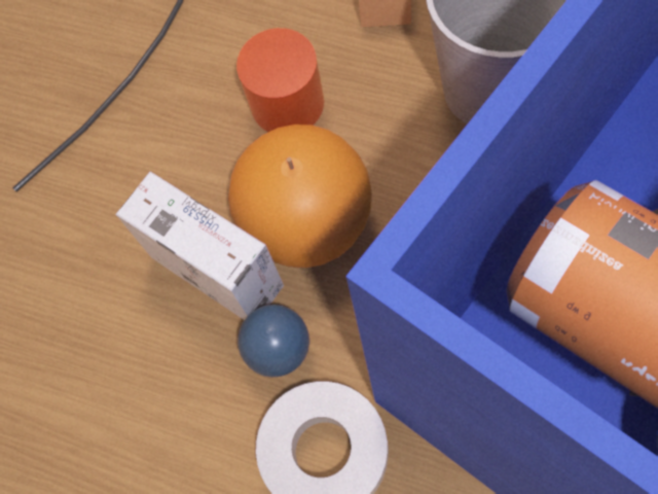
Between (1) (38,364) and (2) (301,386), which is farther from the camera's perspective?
(1) (38,364)

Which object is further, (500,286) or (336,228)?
(500,286)

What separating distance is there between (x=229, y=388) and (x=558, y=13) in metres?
0.28

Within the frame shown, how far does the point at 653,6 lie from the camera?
16.43 inches

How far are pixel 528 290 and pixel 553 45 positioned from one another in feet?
0.34

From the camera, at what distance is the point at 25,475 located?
49.4 cm

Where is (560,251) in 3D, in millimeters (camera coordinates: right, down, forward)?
(92, 2, 352)

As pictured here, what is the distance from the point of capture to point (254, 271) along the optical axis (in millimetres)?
462

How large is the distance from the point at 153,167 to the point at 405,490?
24.9 cm

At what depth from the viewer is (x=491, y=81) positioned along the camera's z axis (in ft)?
1.56

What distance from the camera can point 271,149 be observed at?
470 mm

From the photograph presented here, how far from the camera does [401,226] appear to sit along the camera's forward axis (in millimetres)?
290

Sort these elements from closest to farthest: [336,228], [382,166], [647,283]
[647,283], [336,228], [382,166]

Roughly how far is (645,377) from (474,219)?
91mm

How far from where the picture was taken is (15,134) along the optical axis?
22.54 inches

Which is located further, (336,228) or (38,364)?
(38,364)

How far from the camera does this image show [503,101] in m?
0.30

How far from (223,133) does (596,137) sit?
229 millimetres

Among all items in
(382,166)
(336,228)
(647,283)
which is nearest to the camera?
(647,283)

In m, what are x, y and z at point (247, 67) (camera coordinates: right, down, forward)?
(-0.048, -0.105, 0.518)

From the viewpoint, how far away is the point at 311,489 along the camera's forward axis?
1.505 ft

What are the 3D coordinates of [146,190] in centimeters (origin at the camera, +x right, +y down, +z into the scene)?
(-9.7, -3.0, 47.1)

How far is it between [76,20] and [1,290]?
0.19m
